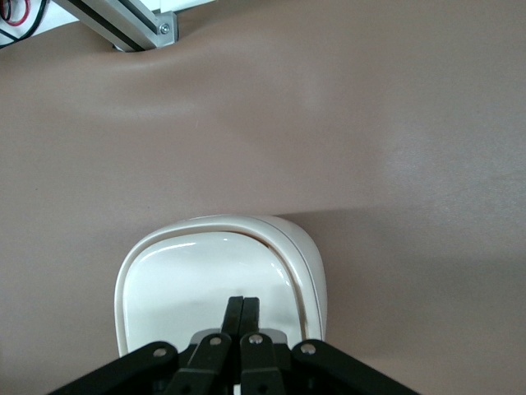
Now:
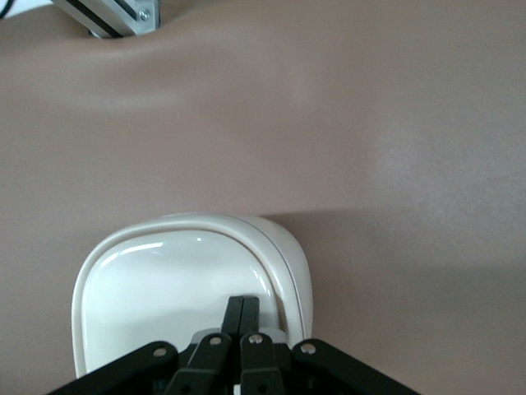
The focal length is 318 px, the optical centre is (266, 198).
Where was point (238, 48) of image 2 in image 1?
[253, 58]
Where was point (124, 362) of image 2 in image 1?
on the gripper
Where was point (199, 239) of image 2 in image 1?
[225, 239]
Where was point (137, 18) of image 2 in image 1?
[157, 32]
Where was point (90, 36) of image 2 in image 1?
[115, 50]
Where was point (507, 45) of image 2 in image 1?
[509, 50]
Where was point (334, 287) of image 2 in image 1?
[346, 281]
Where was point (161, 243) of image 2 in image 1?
[192, 243]
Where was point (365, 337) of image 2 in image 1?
[376, 327]
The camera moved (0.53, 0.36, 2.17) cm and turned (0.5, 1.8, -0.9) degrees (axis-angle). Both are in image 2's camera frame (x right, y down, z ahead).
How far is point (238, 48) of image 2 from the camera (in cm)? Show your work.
Same point in image 1: (253, 58)
Lens distortion: small
Without the rotation = (253, 58) rotated by (-0.5, -1.8, 0.9) degrees = (245, 61)
Parallax in y = 61 - 48 = 13 px
Pixels from centre = 61 - 198 = -137 px
Depth = (focal length × move down - pixels from centre × move ahead) / parallax = (318 × 0.36 - (-137) × 2.17) / 13 = (114.48 - (-297.29)) / 13 = 411.77 / 13 = 31.7 cm
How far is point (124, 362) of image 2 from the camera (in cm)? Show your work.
Same point in image 1: it moves with the camera, so can't triangulate
Depth ≈ 9.7 cm
